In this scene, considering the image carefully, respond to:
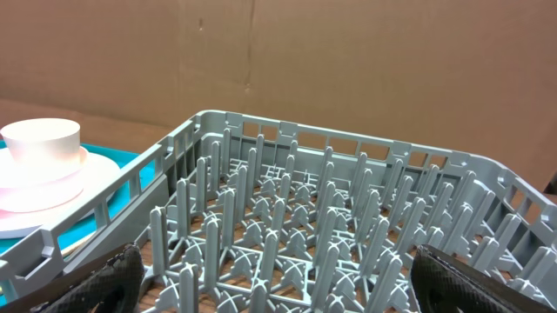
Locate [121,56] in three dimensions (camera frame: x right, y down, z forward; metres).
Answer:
(-0.335, -0.215, 0.607)

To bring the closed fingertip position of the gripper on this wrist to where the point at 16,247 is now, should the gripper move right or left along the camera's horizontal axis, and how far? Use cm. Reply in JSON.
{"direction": "left", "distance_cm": 17.1}

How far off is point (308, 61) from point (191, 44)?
24.0 centimetres

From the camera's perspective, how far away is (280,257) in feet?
1.035

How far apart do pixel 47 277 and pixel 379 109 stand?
22.23 inches

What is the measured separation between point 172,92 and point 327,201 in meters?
0.437

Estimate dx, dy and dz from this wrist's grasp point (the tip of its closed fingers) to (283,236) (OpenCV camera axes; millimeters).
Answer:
(9, 66, 259)

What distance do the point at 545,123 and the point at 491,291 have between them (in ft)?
2.272

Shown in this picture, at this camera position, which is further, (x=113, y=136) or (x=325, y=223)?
(x=113, y=136)

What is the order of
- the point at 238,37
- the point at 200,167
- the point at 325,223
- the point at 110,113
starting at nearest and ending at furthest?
the point at 325,223, the point at 200,167, the point at 238,37, the point at 110,113

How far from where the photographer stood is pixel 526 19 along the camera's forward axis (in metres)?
0.484

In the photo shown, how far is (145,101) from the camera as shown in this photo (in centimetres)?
64.4

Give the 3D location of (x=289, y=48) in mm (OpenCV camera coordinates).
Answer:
(26, -210, 552)

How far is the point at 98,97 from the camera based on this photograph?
2.163 feet

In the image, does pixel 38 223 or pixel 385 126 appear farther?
pixel 385 126

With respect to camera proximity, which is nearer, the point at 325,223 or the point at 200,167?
the point at 325,223

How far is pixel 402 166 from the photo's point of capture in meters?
0.472

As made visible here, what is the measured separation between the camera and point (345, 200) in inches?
17.98

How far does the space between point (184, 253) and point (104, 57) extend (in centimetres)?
52.0

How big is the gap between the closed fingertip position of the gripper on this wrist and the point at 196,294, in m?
0.152

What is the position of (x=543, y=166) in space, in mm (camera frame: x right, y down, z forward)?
(562, 24, 587)

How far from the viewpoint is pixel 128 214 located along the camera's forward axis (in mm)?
283

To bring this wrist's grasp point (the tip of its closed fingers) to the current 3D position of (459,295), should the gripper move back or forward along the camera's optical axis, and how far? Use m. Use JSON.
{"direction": "back", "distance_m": 0.024}

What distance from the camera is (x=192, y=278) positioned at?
0.203m

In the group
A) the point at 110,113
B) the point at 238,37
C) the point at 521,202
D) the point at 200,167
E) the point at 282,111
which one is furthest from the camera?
the point at 110,113

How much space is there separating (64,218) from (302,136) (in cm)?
39.3

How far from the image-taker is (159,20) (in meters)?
0.564
